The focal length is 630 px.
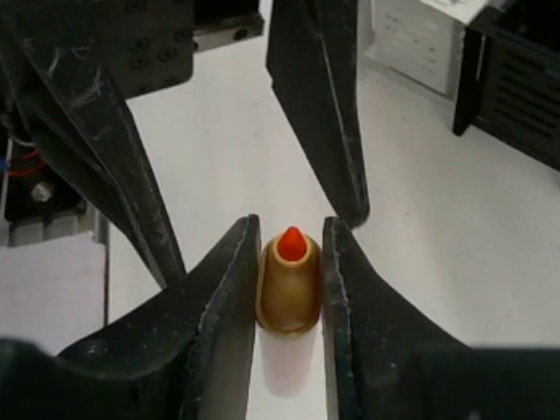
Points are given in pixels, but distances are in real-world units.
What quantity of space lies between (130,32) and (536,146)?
384 mm

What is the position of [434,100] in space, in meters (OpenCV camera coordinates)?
(0.139, -0.099, 0.553)

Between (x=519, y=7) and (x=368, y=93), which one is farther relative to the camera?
(x=368, y=93)

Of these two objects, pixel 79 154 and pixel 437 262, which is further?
pixel 437 262

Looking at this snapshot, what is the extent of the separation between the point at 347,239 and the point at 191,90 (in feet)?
1.651

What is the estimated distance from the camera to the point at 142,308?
9.3cm

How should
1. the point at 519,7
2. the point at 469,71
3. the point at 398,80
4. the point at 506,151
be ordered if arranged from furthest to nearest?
the point at 398,80 > the point at 506,151 > the point at 469,71 > the point at 519,7

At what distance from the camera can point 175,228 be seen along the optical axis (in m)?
0.532

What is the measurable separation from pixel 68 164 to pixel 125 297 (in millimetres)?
315

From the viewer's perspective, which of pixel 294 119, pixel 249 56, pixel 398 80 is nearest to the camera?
pixel 294 119

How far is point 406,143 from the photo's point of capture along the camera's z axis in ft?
1.767

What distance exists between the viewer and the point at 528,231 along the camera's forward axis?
1.580 feet

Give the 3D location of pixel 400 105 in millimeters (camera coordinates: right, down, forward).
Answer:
(109, -96, 560)

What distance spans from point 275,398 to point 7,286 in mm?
241

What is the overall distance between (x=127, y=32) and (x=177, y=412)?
16.5 centimetres

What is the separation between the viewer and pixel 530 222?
0.485 metres

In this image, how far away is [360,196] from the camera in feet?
0.665

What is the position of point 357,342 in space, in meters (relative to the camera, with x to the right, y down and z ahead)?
(0.010, 0.016, 0.078)

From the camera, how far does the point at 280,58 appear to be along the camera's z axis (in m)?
0.218

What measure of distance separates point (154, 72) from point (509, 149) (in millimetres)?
382

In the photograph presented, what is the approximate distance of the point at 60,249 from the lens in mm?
537

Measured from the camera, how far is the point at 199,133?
57.8 cm

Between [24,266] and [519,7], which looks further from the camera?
[24,266]
